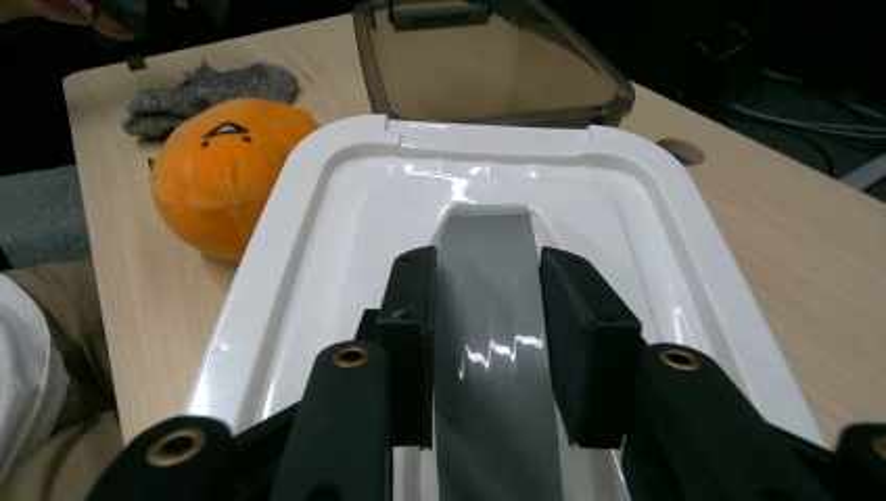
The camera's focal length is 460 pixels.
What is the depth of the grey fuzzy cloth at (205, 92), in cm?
48.0
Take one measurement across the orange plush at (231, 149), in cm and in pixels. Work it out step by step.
Physical size ≈ 11.5 cm
Opposite edges: (181, 237), (260, 100)
Size in pixels = √((260 - 181)² + (237 - 100)²) = 158 px
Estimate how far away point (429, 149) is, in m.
0.196
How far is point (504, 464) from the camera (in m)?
0.081
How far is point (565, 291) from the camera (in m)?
0.085
